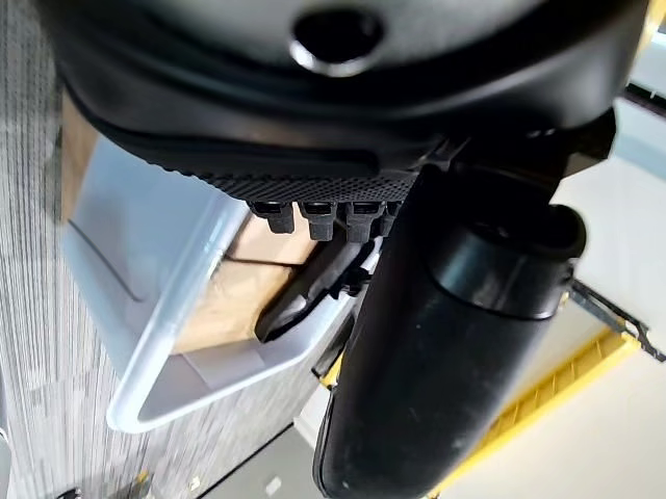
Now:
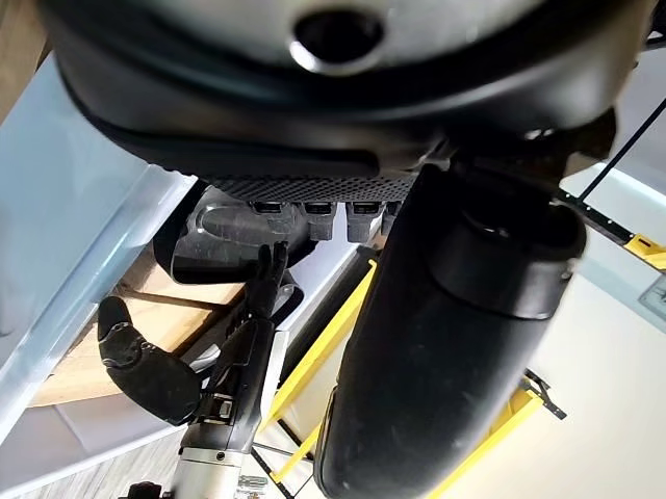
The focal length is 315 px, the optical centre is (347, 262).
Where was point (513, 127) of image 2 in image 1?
on the gripper
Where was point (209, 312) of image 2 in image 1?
[289, 271]
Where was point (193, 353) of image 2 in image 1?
[282, 305]
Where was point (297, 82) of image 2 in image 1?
on the gripper
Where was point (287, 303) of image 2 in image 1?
[357, 259]
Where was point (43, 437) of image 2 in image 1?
[180, 378]
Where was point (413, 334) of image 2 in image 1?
on the gripper
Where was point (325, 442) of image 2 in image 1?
on the gripper
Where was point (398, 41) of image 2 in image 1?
on the gripper
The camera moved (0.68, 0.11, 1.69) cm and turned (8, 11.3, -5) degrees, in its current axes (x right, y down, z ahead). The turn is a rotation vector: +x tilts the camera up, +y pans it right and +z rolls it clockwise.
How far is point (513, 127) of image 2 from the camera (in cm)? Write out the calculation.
Match in image 1: it moves with the camera, so can't triangulate
Depth by eye ≈ 5.6 cm
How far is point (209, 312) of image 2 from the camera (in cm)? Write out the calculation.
Match in image 1: (289, 271)
Lens distortion: small
With the camera's turn undone = (289, 271) rotated by (-8, -11.3, 5) degrees = (218, 309)
Shift in x = 218 - 209 = 9 px, too small to triangulate
Depth by eye ≈ 49.1 cm
